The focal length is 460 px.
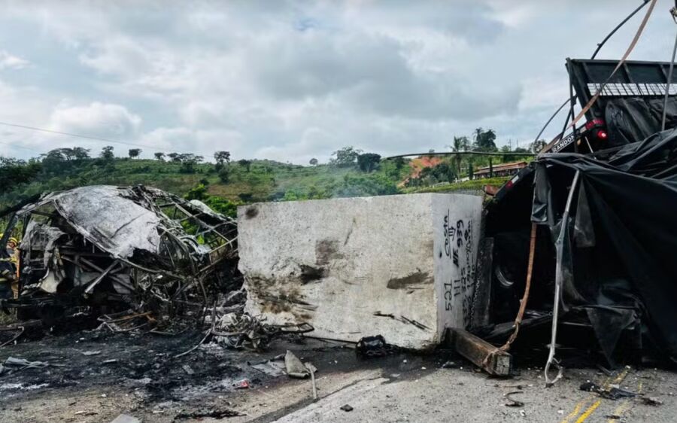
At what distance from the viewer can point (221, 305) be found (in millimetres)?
8289

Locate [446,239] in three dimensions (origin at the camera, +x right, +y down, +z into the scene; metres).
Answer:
(1.33, 0.35, 5.71)

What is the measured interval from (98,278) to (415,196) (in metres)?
6.02

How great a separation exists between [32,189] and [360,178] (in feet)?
133

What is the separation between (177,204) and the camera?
10.7 meters

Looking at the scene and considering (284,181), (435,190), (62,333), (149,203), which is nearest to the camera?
(62,333)

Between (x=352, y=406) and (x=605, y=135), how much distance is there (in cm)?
558

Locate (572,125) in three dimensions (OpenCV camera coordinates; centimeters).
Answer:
(330, -121, 653)

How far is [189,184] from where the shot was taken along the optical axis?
143ft

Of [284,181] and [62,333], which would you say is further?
[284,181]

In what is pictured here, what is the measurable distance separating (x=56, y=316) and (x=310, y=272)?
4913 millimetres

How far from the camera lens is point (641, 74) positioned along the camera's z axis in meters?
7.97

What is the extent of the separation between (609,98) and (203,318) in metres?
7.18

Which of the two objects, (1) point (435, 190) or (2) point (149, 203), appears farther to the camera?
(1) point (435, 190)

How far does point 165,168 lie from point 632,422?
53.5m

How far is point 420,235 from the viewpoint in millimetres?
5523

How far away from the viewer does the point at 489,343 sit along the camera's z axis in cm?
515

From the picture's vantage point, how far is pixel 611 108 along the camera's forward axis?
7.04m

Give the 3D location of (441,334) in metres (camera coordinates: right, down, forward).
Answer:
(1.23, 1.46, 5.50)

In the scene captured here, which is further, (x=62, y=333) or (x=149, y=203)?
(x=149, y=203)

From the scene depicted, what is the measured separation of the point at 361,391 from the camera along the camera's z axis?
447 centimetres

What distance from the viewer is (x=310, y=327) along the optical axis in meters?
6.48

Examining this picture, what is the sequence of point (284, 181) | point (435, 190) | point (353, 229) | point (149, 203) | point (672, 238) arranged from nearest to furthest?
point (672, 238), point (353, 229), point (149, 203), point (435, 190), point (284, 181)
